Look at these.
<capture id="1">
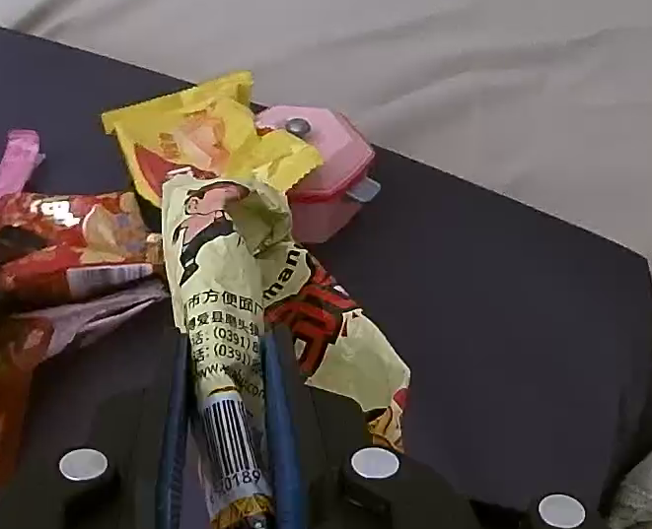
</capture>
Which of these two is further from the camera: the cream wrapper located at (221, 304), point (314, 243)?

Looks like point (314, 243).

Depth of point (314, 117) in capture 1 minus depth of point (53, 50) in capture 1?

Depth difference is -4.8 in.

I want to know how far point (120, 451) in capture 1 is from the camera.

Maybe 3.3 in.

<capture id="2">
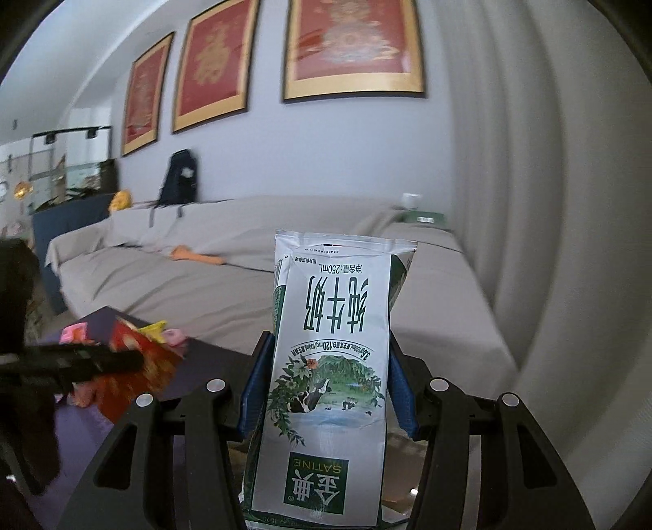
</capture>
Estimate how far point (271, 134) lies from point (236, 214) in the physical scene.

It's about 18.8 in.

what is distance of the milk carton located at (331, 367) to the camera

Roughly 3.7 in from the viewpoint.

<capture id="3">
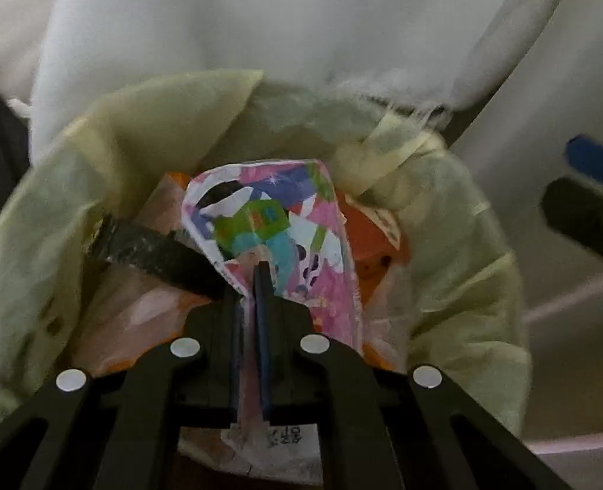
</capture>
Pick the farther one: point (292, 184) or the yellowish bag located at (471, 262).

Probably the yellowish bag located at (471, 262).

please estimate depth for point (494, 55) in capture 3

The depth is 10.5 in.

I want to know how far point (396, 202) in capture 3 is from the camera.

Depth: 7.3 in.

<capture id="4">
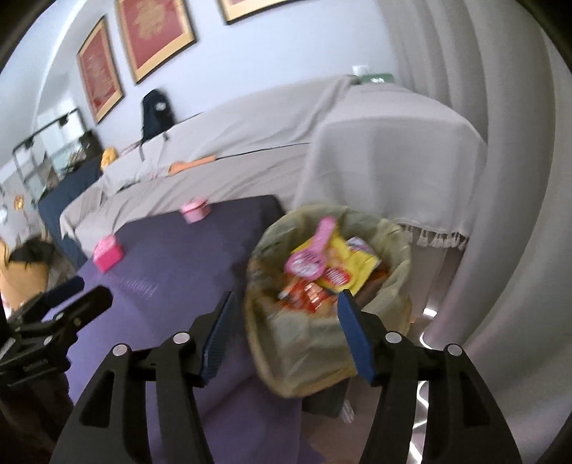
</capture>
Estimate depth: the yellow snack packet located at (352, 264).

About 10.9 in.

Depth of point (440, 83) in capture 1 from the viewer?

The depth is 16.7 in.

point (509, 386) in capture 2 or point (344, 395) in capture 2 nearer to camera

That's point (344, 395) in capture 2.

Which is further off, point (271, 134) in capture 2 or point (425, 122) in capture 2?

Point (271, 134) in capture 2, I'd say.

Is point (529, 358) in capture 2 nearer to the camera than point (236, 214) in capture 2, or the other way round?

Point (529, 358) in capture 2 is closer.

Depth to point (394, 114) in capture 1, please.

Approximately 15.9 in.

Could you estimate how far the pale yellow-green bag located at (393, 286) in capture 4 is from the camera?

8.6 in.

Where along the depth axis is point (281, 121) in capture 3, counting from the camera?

6.4 in.

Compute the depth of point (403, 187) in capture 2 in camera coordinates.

Somewhere near 40.7 in.

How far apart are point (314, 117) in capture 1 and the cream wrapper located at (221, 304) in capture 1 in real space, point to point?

7.1 in

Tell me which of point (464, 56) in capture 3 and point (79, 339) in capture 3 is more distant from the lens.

Point (464, 56) in capture 3 lies farther out.

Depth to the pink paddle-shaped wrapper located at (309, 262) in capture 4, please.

It's 11.5 in away.

